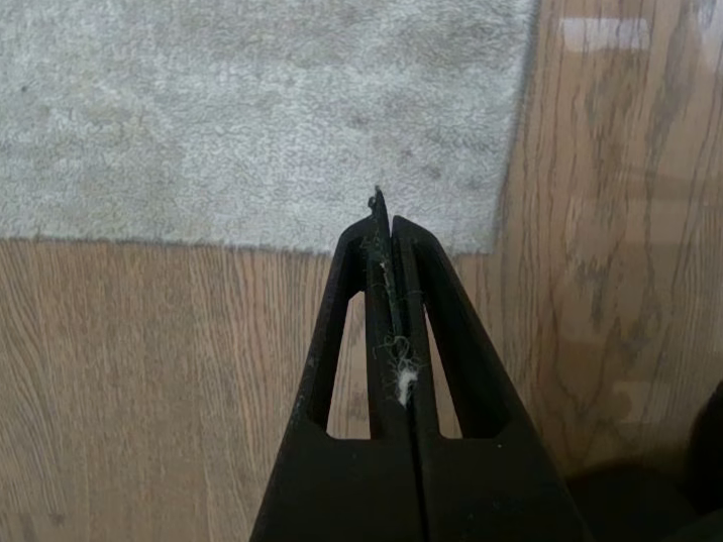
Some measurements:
Prompt: Is the surface at (x=133, y=448) located more distant from the camera compared to the surface at (x=574, y=51)? Write 1 for yes and 0 for no.
Response: 1

Prompt: Of the surface at (x=5, y=392) and the surface at (x=620, y=135), which lies nearer to the camera?
Response: The surface at (x=620, y=135) sits closer.

Prompt: How far is the surface at (x=505, y=301) located from the surface at (x=574, y=51)?
Response: It comes to 190 mm.

Prompt: Need depth of the surface at (x=526, y=267) from the camera.
Response: Looks like 511 mm.

Prompt: How far away from the viewer does the surface at (x=655, y=280) sit?
Response: Roughly 517 mm.

Prompt: what is distance of the surface at (x=505, y=301) to the camera
Response: About 522 mm from the camera.

Prompt: Please determine how far apart the surface at (x=133, y=448) and the surface at (x=526, y=267) are.
Response: They're about 372 mm apart.

